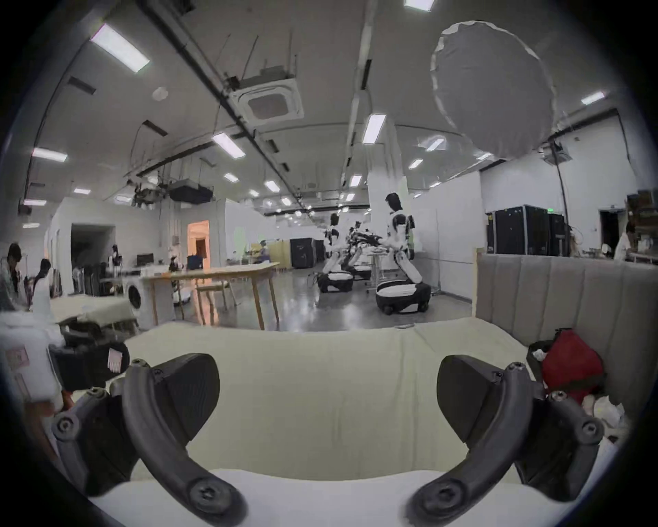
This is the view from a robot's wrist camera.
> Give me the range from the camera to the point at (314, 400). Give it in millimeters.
462 millimeters.
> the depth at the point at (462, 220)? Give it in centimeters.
227.5 centimeters.
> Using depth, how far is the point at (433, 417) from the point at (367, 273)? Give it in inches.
178.1 inches.
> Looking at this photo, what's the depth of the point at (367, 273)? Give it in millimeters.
4791 millimeters.
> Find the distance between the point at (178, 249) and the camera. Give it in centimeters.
621.9 centimeters.
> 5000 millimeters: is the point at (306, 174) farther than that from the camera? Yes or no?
Yes.
